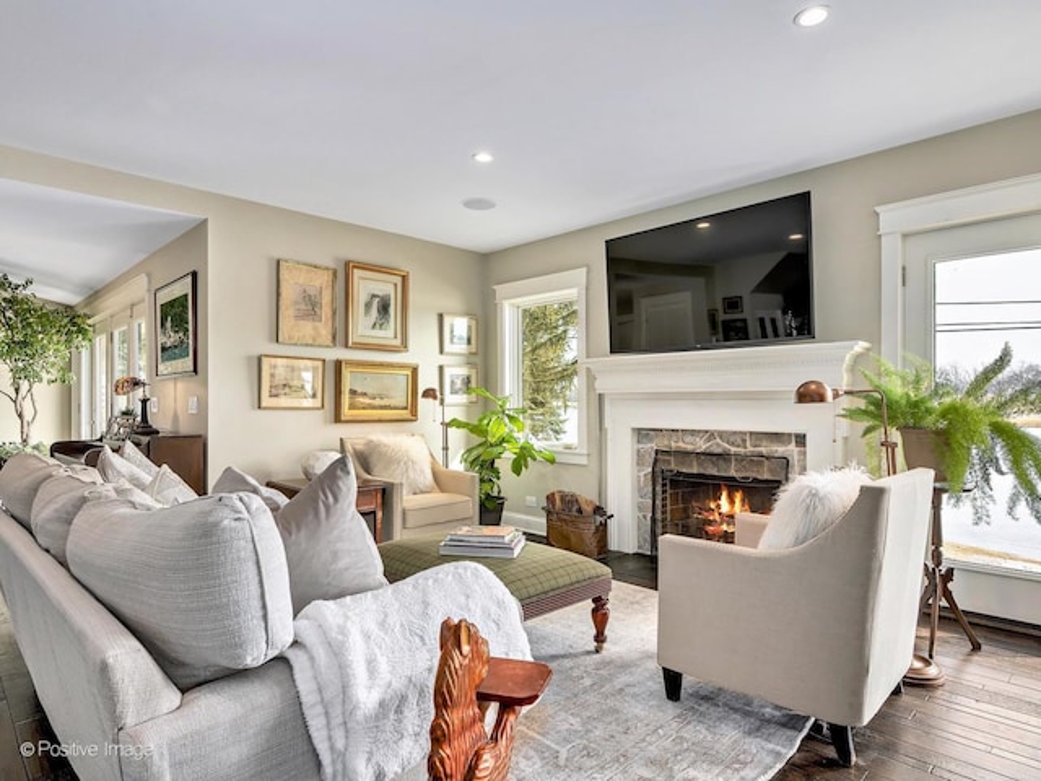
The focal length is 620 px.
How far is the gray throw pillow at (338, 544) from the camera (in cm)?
149.4
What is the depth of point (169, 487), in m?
2.094
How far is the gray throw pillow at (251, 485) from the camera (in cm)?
187.5
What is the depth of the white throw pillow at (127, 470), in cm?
216.4
